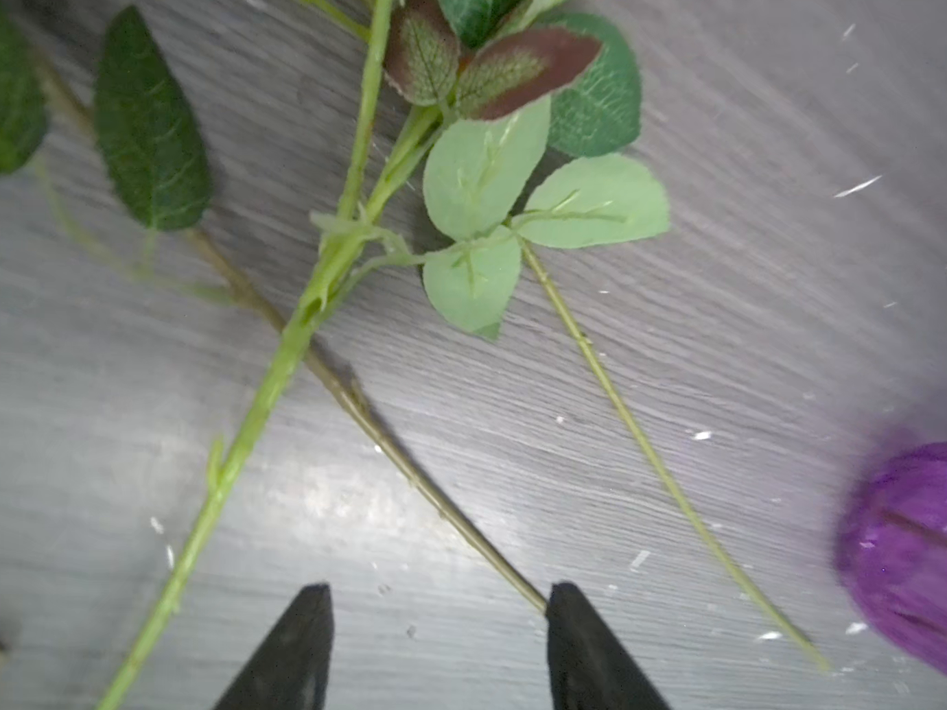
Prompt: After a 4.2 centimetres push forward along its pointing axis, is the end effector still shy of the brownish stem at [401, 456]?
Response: Yes.

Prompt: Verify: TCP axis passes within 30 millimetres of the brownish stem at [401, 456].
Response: Yes.

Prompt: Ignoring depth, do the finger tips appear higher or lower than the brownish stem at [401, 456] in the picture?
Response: Lower.

